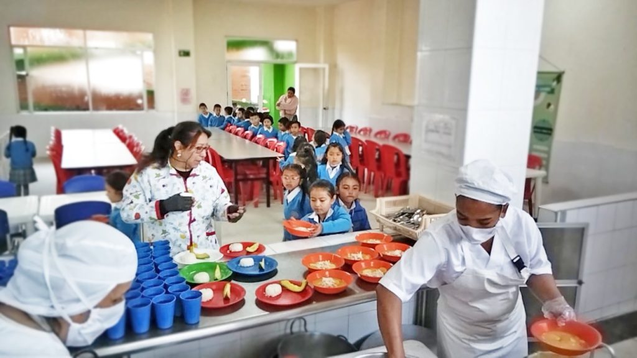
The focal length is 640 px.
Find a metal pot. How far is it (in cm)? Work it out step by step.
Position in the image: (312, 344)
Opposite edges: (280, 342), (353, 346)
Apparent span = sqrt((353 - 280)^2 + (346 - 342)^2) = 73 px
Physical span ≈ 36.2 cm
Depth = focal length * physical span / apparent span = 640 * 36.2 / 73 = 317.4 cm
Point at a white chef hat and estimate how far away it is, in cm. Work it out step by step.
Position in the image: (484, 183)
Opposite edges: (458, 174), (516, 192)
Apparent span = sqrt((516 - 458)^2 + (192 - 174)^2) = 61 px
Physical span ≈ 23.0 cm
Depth = focal length * physical span / apparent span = 640 * 23.0 / 61 = 241.3 cm
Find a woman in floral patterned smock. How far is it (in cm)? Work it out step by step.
Position in the image: (170, 188)
Opposite edges: (172, 127), (185, 249)
Apparent span = sqrt((185 - 172)^2 + (249 - 127)^2) = 123 px
Physical span ≈ 56.1 cm
Depth = focal length * physical span / apparent span = 640 * 56.1 / 123 = 291.9 cm
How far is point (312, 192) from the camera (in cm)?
338.8
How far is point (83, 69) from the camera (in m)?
2.390
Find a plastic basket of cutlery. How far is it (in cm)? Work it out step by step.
Position in the image: (408, 214)
Opposite edges: (370, 212), (453, 209)
Apparent span = sqrt((453 - 370)^2 + (212 - 209)^2) = 83 px
Physical span ≈ 48.1 cm
Depth = focal length * physical span / apparent span = 640 * 48.1 / 83 = 370.9 cm
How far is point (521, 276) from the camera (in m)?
2.621
